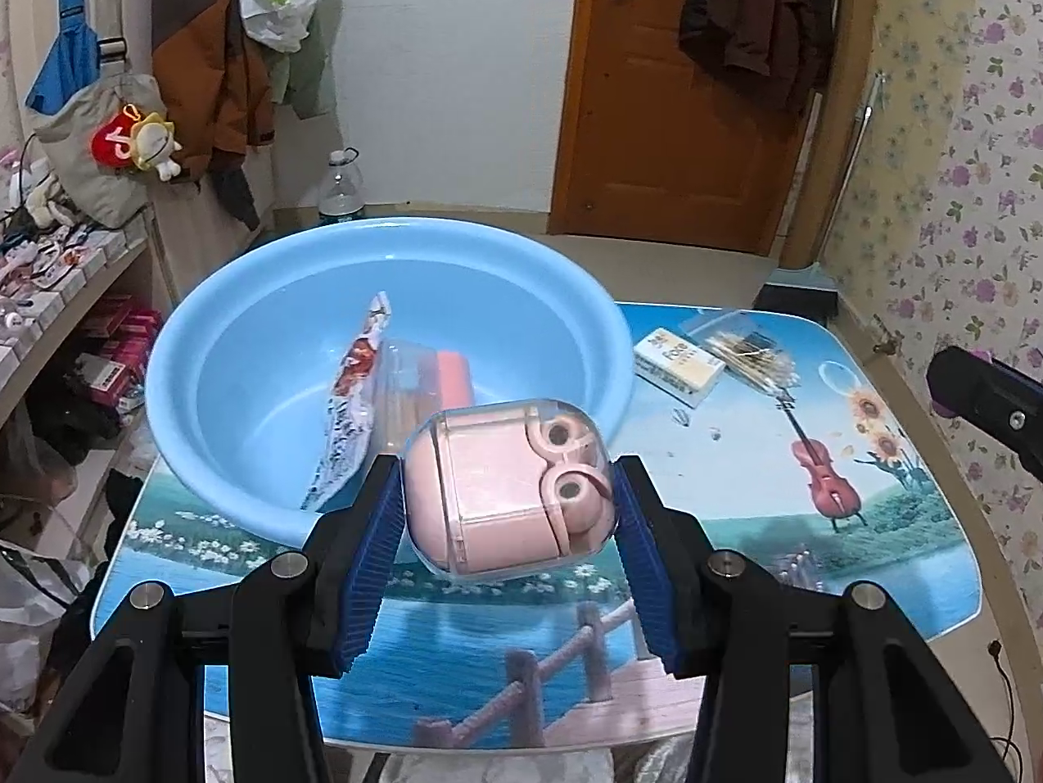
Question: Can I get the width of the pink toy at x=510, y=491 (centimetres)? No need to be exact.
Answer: 4cm

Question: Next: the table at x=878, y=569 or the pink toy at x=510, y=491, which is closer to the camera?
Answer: The pink toy

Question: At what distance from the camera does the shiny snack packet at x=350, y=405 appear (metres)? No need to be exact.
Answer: 0.26m

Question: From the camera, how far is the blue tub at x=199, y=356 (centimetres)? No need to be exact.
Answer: 25cm

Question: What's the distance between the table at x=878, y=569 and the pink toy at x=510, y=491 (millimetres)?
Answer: 304mm

